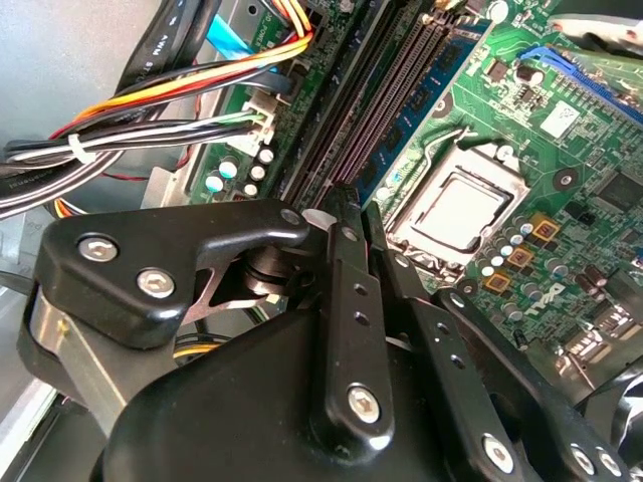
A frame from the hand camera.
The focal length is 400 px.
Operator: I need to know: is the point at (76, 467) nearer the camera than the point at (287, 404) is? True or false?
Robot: False.
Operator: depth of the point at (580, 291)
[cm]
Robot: Close to 22.6 cm.
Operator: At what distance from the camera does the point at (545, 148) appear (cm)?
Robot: It's 18.0 cm away.
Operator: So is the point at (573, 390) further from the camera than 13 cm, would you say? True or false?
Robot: True.
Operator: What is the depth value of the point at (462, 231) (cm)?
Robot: The point at (462, 231) sits about 19.6 cm away.
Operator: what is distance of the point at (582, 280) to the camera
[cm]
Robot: I'd estimate 21.7 cm.
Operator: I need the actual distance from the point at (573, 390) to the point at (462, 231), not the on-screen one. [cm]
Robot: About 11.4 cm.
